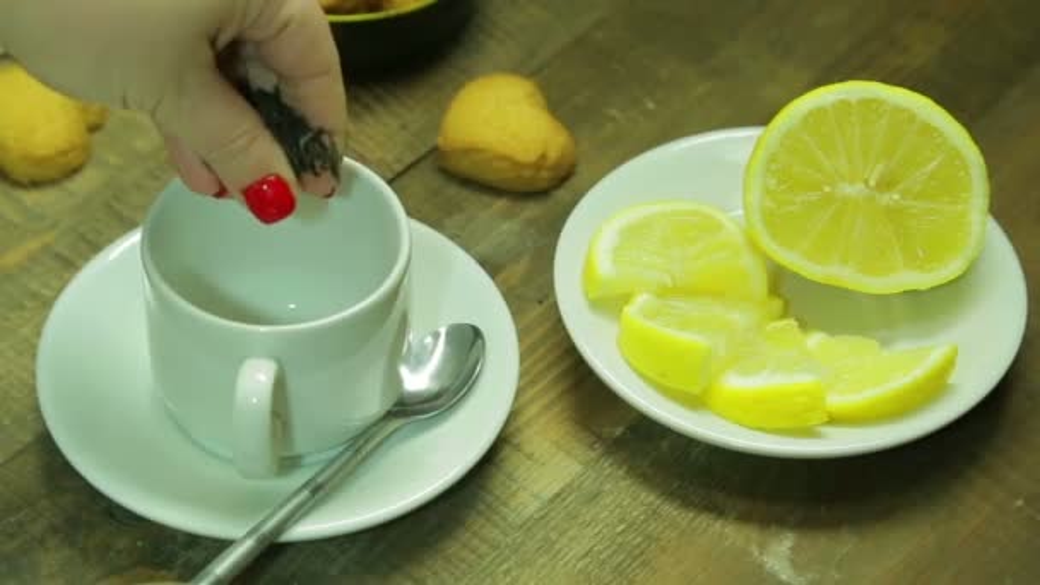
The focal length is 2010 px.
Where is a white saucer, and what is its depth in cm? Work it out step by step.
Location: (211, 486)
Edge pixels: (43, 407), (512, 404)
Span in pixels = sqrt((512 - 43)**2 + (407 - 404)**2) = 469 px
Physical span ~ 13.3 cm
Distance = focal length * physical span / span in pixels = 2010 * 13.3 / 469 = 57.0 cm
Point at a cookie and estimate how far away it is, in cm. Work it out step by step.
Location: (505, 135)
Edge pixels: (447, 110), (573, 166)
Span in pixels = sqrt((573 - 447)**2 + (166 - 110)**2) = 138 px
Physical span ~ 4.7 cm
Distance = focal length * physical span / span in pixels = 2010 * 4.7 / 138 = 68.5 cm
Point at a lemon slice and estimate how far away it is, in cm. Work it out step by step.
Location: (868, 189)
Edge pixels: (748, 166), (987, 212)
Span in pixels = sqrt((987 - 748)**2 + (212 - 166)**2) = 243 px
Physical span ~ 7.6 cm
Distance = focal length * physical span / span in pixels = 2010 * 7.6 / 243 = 62.9 cm
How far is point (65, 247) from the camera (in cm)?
65.0
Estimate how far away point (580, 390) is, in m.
0.622
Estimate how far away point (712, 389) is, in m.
0.587
